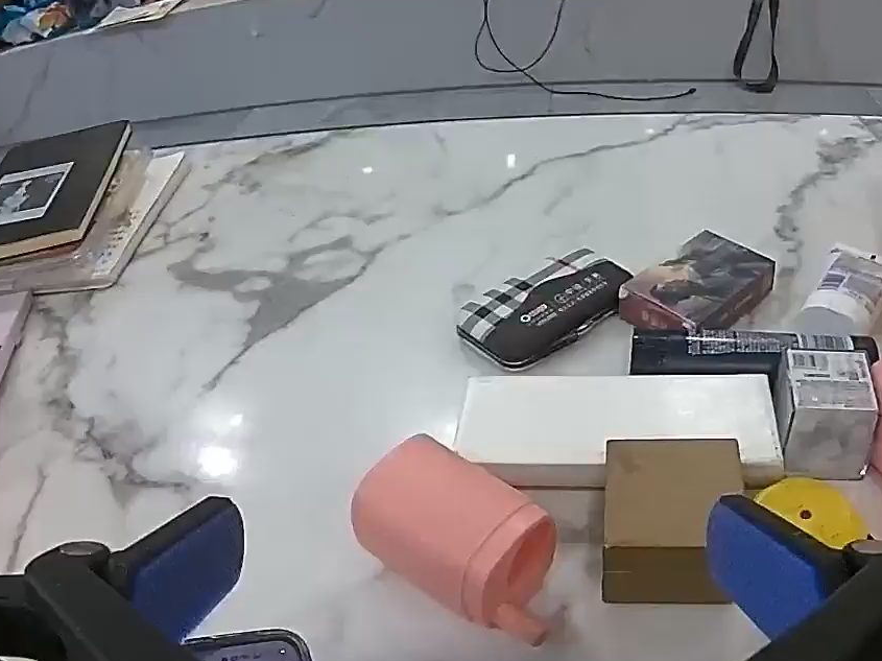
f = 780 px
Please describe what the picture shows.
The picture shows a marble-patterned surface with assorted household items on it, viewed between two blue-padded gripper fingers.

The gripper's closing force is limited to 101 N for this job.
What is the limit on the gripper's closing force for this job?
101 N

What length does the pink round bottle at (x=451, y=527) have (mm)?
Around 87 millimeters, longest side.

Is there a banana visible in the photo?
No, there is not.

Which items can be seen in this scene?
A pink cylindrical container, several boxes, a checked case, a dark tube, a round yellow object, stacked books, a phone, and a black cable are in view.

